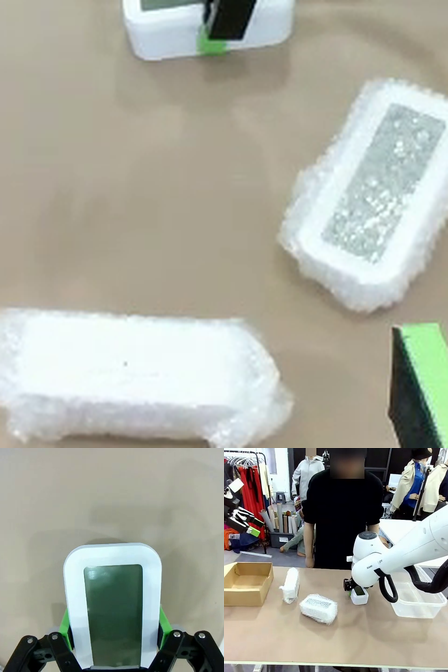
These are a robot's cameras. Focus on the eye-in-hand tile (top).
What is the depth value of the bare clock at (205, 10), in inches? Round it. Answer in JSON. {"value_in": 21}
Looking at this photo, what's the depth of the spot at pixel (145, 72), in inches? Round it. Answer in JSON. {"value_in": 24}
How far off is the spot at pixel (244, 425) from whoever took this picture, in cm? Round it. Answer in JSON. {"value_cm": 41}
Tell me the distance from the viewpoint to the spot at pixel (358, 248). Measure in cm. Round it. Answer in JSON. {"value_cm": 48}
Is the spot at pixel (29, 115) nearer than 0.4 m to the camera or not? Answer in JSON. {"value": false}
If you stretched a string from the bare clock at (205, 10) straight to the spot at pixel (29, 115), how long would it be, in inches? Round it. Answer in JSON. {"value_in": 7}
